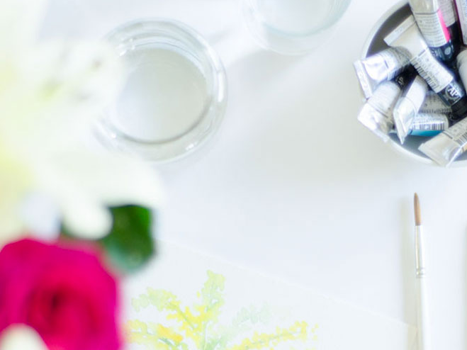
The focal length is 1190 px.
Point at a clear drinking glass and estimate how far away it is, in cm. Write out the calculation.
Pixel: (164, 92)
Edge pixels: (156, 161), (172, 22)
Apparent size = sqrt((172 - 156)^2 + (161 - 22)^2) = 140 px
Physical size ≈ 6.9 cm
Distance = focal length * physical size / apparent size = 1190 * 6.9 / 140 = 58.6 cm
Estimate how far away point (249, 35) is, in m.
0.603
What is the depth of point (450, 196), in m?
0.614
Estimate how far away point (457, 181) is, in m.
0.613
